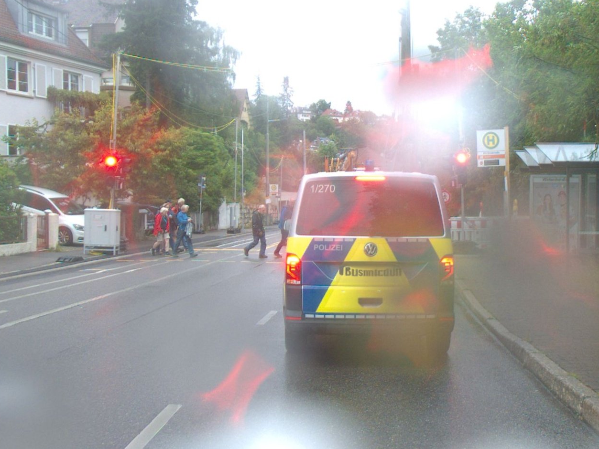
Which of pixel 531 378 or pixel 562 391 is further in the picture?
pixel 531 378

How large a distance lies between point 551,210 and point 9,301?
13150mm

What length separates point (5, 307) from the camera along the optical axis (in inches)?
475

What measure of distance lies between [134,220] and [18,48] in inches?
449

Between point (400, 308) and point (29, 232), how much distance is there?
17.9m

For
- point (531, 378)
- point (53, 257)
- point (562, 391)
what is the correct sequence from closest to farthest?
point (562, 391) → point (531, 378) → point (53, 257)

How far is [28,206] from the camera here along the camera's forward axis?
28.5 metres

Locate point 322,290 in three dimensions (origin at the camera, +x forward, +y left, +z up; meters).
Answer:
(7.91, -0.24, -0.64)

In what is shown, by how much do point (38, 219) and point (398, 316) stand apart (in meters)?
18.1

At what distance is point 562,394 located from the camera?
6459mm

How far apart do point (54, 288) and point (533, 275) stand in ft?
31.8

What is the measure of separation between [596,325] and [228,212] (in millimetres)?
41029

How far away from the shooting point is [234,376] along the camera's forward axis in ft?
24.3

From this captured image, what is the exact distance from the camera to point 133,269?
19.5m

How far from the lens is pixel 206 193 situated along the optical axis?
44578mm

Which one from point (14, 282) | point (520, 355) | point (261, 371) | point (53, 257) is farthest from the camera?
point (53, 257)

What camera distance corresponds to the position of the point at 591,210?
1939cm

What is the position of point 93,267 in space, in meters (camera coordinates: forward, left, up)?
(20.22, 5.25, -1.05)

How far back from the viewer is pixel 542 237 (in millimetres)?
19593

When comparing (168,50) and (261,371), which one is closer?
(261,371)

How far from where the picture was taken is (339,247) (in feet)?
25.9

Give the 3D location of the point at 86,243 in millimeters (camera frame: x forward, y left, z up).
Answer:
(23957, 6436, -547)

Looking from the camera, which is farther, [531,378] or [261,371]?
[261,371]
